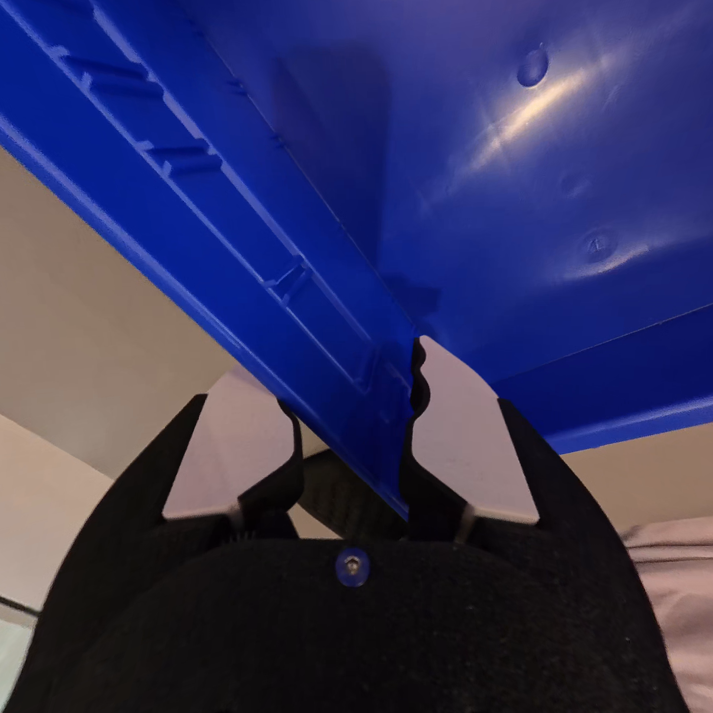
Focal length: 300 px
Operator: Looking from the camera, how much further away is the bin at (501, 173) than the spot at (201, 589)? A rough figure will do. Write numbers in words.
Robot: eighty-three millimetres
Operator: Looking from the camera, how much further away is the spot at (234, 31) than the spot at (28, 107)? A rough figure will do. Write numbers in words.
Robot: fifty-three millimetres
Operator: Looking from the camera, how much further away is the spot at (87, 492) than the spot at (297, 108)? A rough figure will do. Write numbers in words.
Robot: one thousand eight hundred forty-six millimetres
